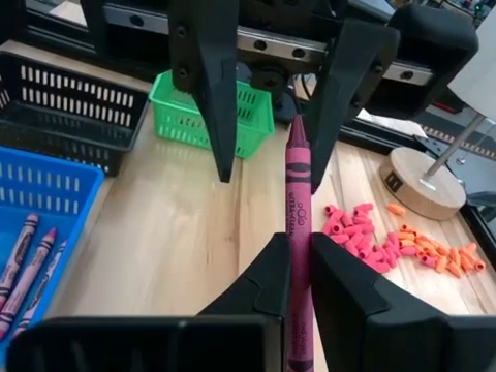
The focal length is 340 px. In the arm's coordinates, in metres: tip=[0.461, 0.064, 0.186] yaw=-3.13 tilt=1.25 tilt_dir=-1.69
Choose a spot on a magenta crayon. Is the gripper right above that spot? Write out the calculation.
Magenta crayon: pixel (10, 309)
Where the gripper would land: (304, 244)
Error right in the picture ≈ -0.132 m
Error up in the picture ≈ 0.048 m, ignoring height (the point only appears below the landing spot because of the viewpoint)
Picture right, in the arm's axes = (cos(yaw), sin(yaw)) = (cos(-3.13), sin(-3.13)) = (-1.000, -0.012)
Picture up, in the arm's axes = (-sin(yaw), cos(yaw)) = (0.012, -1.000)
Move = error right * picture right + error up * picture up = -0.132 * (-1.000, -0.012) + 0.048 * (0.012, -1.000) = (0.133, -0.046) m
Target = tip + move = (0.461, 0.064) + (0.133, -0.046) = (0.594, 0.018) m
Length of the move = sqrt(0.133^2 + (-0.046)^2) = 0.141 m
Lined up (within 0.02 m)? 0.141 >= 0.02, so no
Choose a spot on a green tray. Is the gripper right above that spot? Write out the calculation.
Green tray: pixel (178, 119)
Where the gripper would land: (304, 244)
Error right in the picture ≈ -0.077 m
Error up in the picture ≈ 0.289 m
Picture right, in the arm's axes = (cos(yaw), sin(yaw)) = (cos(-3.13), sin(-3.13)) = (-1.000, -0.012)
Picture up, in the arm's axes = (-sin(yaw), cos(yaw)) = (0.012, -1.000)
Move = error right * picture right + error up * picture up = -0.077 * (-1.000, -0.012) + 0.289 * (0.012, -1.000) = (0.080, -0.288) m
Target = tip + move = (0.461, 0.064) + (0.080, -0.288) = (0.541, -0.224) m
Length of the move = sqrt(0.080^2 + (-0.288)^2) = 0.299 m
Lined up (within 0.02 m)? 0.299 >= 0.02, so no
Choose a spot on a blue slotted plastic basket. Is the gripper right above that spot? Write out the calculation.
Blue slotted plastic basket: pixel (22, 182)
Where the gripper would land: (304, 244)
Error right in the picture ≈ -0.171 m
Error up in the picture ≈ 0.140 m
Picture right, in the arm's axes = (cos(yaw), sin(yaw)) = (cos(-3.13), sin(-3.13)) = (-1.000, -0.012)
Picture up, in the arm's axes = (-sin(yaw), cos(yaw)) = (0.012, -1.000)
Move = error right * picture right + error up * picture up = -0.171 * (-1.000, -0.012) + 0.140 * (0.012, -1.000) = (0.173, -0.138) m
Target = tip + move = (0.461, 0.064) + (0.173, -0.138) = (0.634, -0.074) m
Length of the move = sqrt(0.173^2 + (-0.138)^2) = 0.221 m
Lined up (within 0.02 m)? 0.221 >= 0.02, so no
